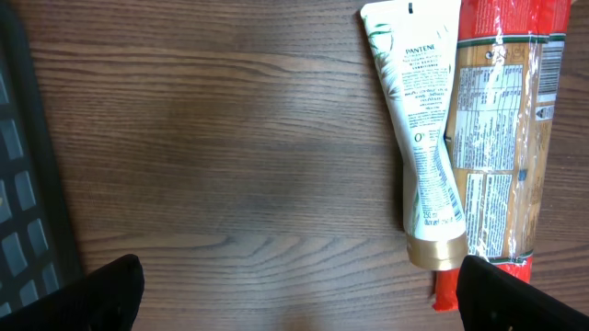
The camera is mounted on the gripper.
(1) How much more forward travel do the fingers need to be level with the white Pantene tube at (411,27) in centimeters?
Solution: 17.3
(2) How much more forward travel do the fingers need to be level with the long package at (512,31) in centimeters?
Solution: 16.9
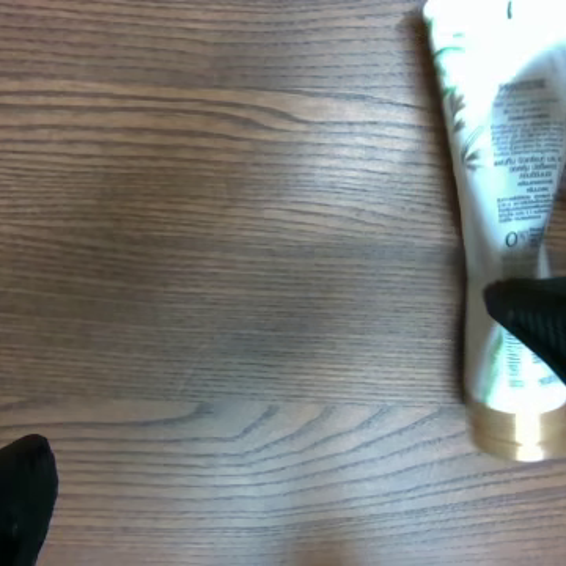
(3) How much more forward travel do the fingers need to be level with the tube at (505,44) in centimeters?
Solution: 17.4
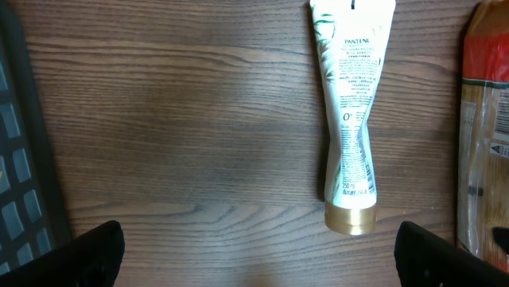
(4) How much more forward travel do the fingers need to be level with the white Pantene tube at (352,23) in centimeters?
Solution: 17.4
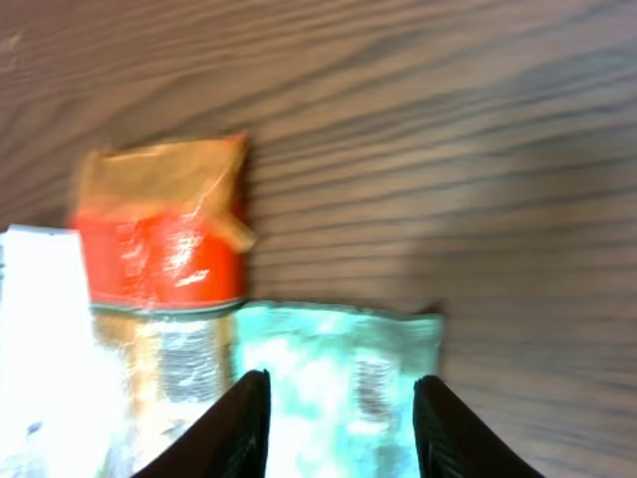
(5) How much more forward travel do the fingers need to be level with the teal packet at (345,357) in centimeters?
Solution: 6.3
